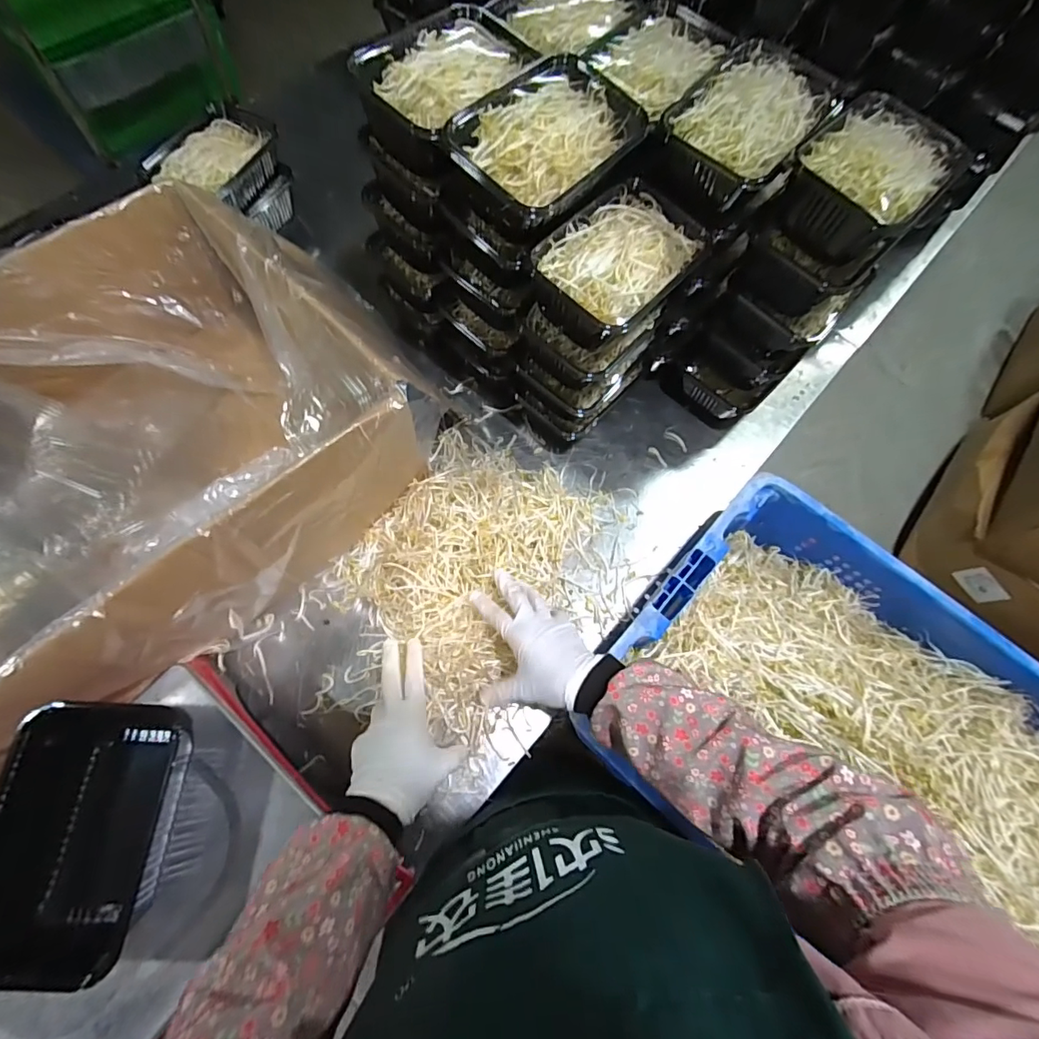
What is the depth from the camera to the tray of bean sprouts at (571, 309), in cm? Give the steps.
Edge pixels: (549, 317), (677, 205)
Physical span across the line of sight ≈ 17.5 cm
Span in pixels = √((677 − 549)² + (317 − 205)²) = 170 px
Focal length ≈ 500 px
Distance from the camera = focal length × physical span / span in pixels = 500 × 17.5 / 170 = 51.5 cm
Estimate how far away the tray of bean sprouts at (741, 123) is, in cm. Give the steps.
Edge pixels: (678, 193), (816, 66)
Physical span across the line of sight ≈ 19.1 cm
Span in pixels = √((816 − 678)² + (193 − 66)²) = 188 px
Distance from the camera = focal length × physical span / span in pixels = 500 × 19.1 / 188 = 50.8 cm
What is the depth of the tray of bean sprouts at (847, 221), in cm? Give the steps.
Edge pixels: (919, 114), (807, 256)
Physical span across the line of sight ≈ 18.0 cm
Span in pixels = √((919 − 807)² + (256 − 114)²) = 181 px
Distance from the camera = focal length × physical span / span in pixels = 500 × 18.0 / 181 = 49.7 cm
